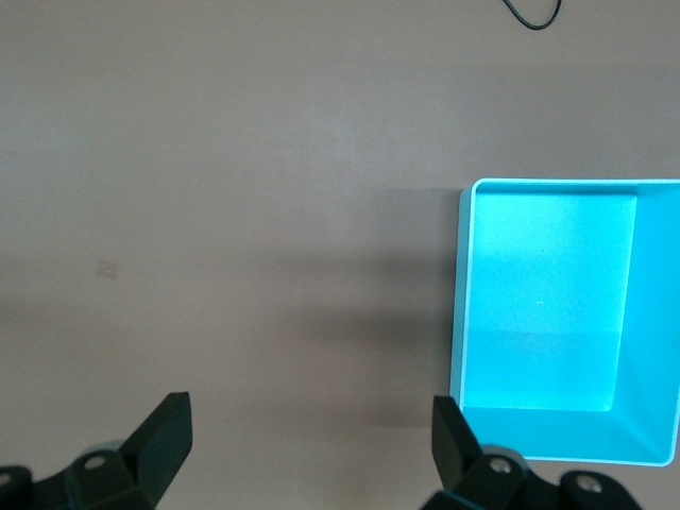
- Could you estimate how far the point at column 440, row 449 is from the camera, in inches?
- 5.3 inches from the camera.
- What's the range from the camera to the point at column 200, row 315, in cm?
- I'd estimate 57.5 centimetres.
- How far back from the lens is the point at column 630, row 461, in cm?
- 47.9 centimetres, roughly.
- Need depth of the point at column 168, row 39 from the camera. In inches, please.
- That's 20.5 inches.
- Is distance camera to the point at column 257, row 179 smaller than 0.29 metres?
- no
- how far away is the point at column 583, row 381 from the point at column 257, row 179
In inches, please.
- Just about 20.6 inches.
